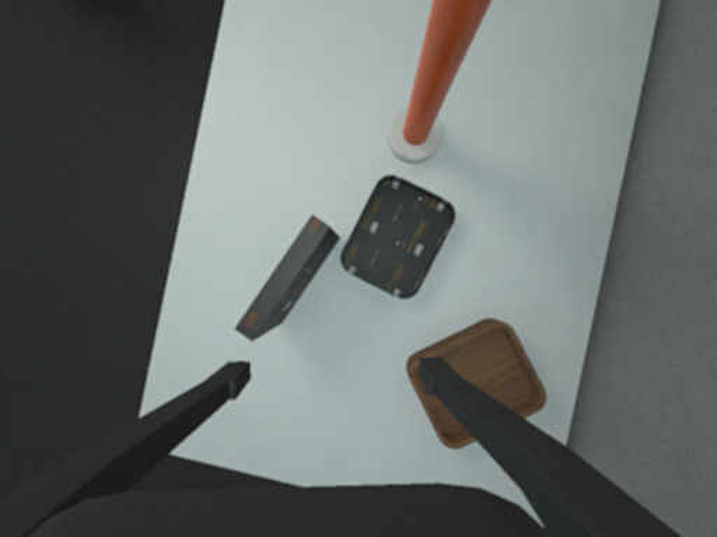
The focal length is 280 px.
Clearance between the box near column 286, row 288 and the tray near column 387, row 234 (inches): 0.6
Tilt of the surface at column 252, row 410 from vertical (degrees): 90
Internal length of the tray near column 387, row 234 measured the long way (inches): 6.9
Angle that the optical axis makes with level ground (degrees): 88
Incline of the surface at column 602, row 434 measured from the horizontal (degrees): 90
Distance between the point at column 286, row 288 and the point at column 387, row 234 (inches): 8.1
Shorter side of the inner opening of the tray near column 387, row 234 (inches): 5.4
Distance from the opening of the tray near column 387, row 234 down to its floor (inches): 0.9
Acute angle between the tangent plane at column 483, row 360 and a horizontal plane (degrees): 0
